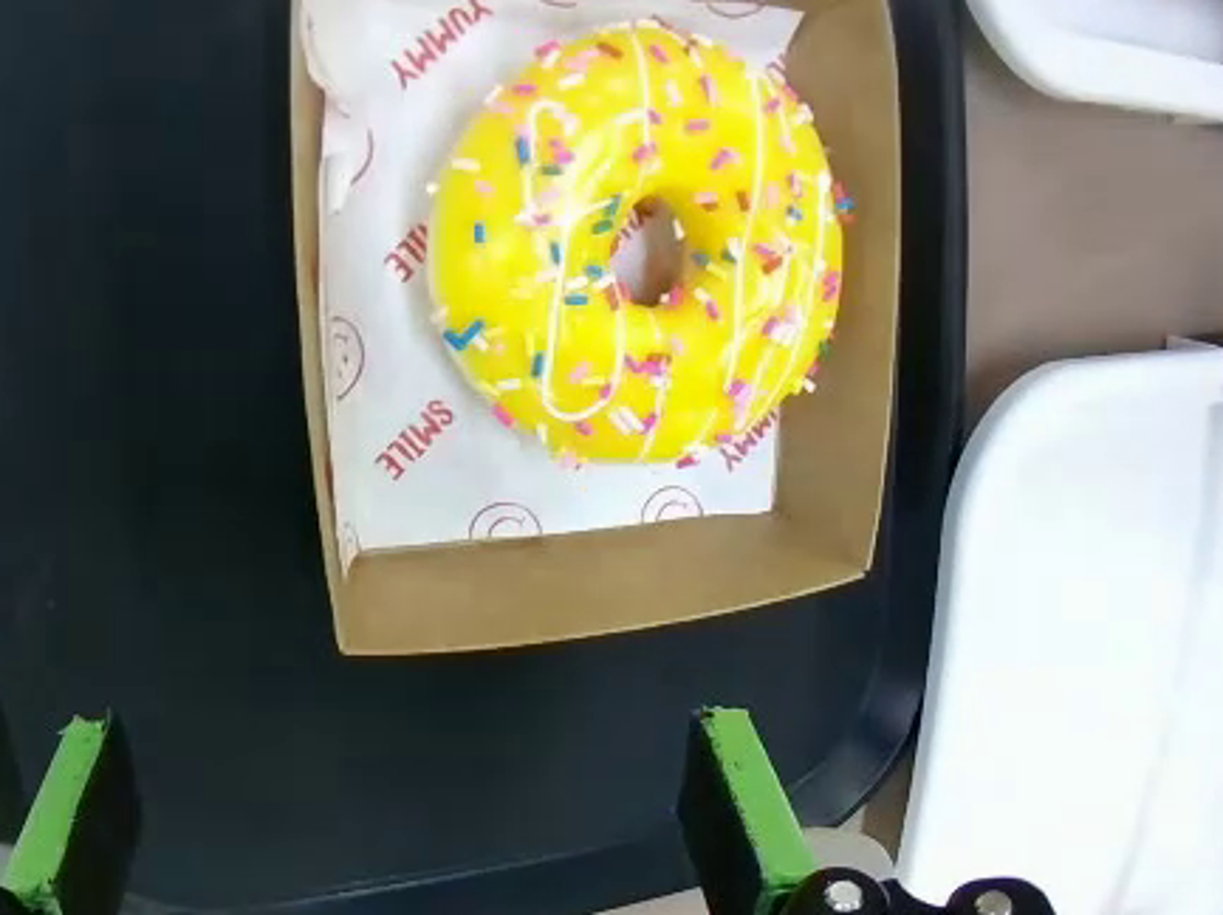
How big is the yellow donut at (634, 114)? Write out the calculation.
Real span ≈ 9.2 cm
Edge pixels: (639, 21), (639, 461)
Span in the image = 461 − 21 = 440 px
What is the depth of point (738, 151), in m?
0.196
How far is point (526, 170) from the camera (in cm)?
19.1
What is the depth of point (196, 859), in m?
0.245
